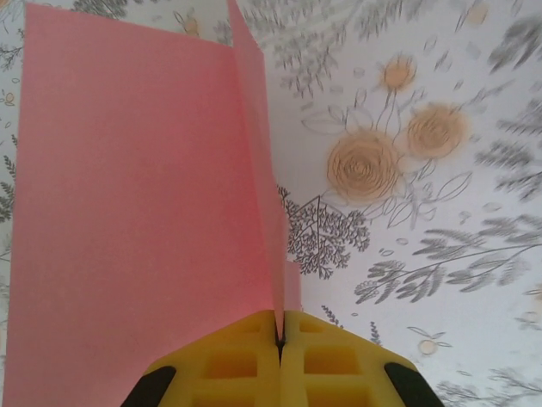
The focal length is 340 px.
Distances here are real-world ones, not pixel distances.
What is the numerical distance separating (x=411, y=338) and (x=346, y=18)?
0.18 metres

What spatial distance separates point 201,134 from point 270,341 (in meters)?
0.11

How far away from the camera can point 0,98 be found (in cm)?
27.0

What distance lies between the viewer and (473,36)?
0.576 ft

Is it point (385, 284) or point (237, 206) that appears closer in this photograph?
point (237, 206)

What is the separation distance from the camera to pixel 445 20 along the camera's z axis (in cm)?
17.9

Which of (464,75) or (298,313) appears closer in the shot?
(298,313)

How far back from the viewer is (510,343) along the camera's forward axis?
0.549 feet

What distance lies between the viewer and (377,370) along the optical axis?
0.198ft

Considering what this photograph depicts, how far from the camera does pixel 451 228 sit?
0.18 m

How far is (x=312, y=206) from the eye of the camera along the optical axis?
0.20m

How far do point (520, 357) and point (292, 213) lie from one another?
0.454 feet

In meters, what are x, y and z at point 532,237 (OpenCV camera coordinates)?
(0.132, 0.017, 0.166)

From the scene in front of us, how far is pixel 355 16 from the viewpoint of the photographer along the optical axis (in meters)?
0.19

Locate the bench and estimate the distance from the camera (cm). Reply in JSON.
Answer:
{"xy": [443, 256], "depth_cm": 17.7}

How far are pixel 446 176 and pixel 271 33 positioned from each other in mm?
134

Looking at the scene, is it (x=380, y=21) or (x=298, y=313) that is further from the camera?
(x=380, y=21)

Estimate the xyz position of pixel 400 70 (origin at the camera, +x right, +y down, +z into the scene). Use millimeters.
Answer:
(72, -74, 185)
